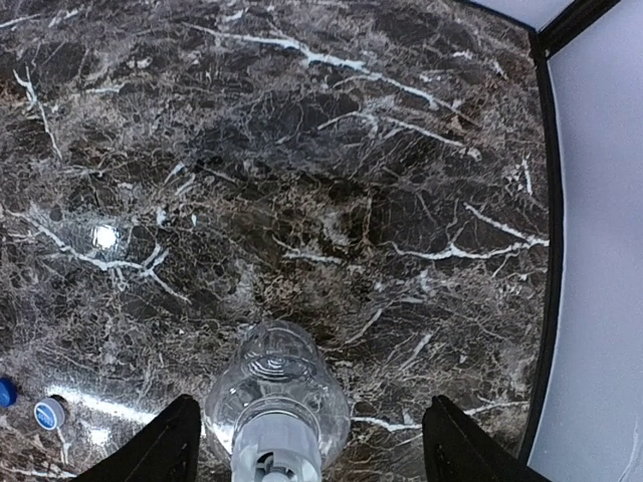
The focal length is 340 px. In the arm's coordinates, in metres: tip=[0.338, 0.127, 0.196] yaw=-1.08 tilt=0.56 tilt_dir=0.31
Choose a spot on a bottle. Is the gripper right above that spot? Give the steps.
Bottle: pixel (277, 416)
Spot straight below the gripper: (289, 328)
Error right in the picture ≈ -0.011 m
Error up in the picture ≈ -0.014 m
Picture right, in the arm's axes = (cos(yaw), sin(yaw)) = (cos(-1.08), sin(-1.08)) = (0.471, -0.882)
Picture up, in the arm's axes = (-sin(yaw), cos(yaw)) = (0.882, 0.471)
Move = error right × picture right + error up × picture up = -0.011 × (0.471, -0.882) + (-0.014) × (0.882, 0.471) = (-0.018, 0.003) m
Target = tip + move = (0.338, 0.127) + (-0.018, 0.003) = (0.320, 0.130) m
Length of the move = √((-0.018)² + 0.003²) = 0.018 m
Lined up (within 0.02 m)? 0.018 < 0.02, so yes
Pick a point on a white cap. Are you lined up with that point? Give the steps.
White cap: pixel (47, 411)
Spot straight below the gripper: (289, 328)
Error right in the picture ≈ -0.236 m
Error up in the picture ≈ -0.094 m
Picture right, in the arm's axes = (cos(yaw), sin(yaw)) = (cos(-1.08), sin(-1.08)) = (0.471, -0.882)
Picture up, in the arm's axes = (-sin(yaw), cos(yaw)) = (0.882, 0.471)
Move = error right × picture right + error up × picture up = -0.236 × (0.471, -0.882) + (-0.094) × (0.882, 0.471) = (-0.194, 0.164) m
Target = tip + move = (0.338, 0.127) + (-0.194, 0.164) = (0.144, 0.291) m
Length of the move = √((-0.194)² + 0.164²) = 0.254 m
Lined up (within 0.02 m)? 0.254 ≥ 0.02, so no
